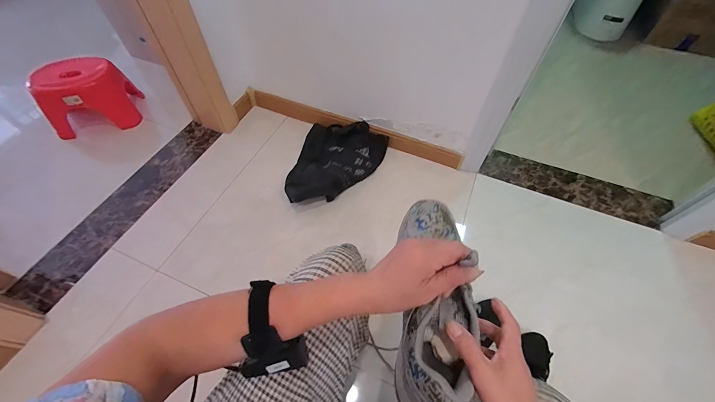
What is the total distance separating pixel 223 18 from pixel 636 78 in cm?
196.3

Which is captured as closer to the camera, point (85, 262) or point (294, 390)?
point (294, 390)

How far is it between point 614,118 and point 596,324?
1.029 metres

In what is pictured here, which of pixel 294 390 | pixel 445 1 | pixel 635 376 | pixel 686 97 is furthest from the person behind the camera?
pixel 686 97

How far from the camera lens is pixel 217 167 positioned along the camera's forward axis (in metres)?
1.155

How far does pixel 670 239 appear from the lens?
3.201 ft

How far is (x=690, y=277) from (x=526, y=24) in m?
0.939

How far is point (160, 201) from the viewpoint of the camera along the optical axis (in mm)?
1070

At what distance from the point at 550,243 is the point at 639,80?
1263 mm

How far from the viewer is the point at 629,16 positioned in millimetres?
1626

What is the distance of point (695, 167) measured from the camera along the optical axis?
117.2cm

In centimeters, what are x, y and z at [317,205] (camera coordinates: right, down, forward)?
(-14.0, 1.6, 105.6)

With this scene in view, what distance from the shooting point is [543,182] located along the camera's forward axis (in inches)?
43.97

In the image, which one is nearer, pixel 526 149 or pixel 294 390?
pixel 294 390

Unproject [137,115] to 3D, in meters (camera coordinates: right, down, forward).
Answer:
(-0.960, -0.370, 1.320)

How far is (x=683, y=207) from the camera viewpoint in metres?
0.955

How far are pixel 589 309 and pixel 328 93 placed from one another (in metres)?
1.252

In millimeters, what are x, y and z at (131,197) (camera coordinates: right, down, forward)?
(-789, -11, 1060)

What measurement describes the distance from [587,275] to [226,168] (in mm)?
1249

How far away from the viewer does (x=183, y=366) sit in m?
0.281

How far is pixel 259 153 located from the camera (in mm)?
1181

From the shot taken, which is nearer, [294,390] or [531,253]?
[294,390]

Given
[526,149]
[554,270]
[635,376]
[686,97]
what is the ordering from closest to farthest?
[635,376] < [554,270] < [526,149] < [686,97]
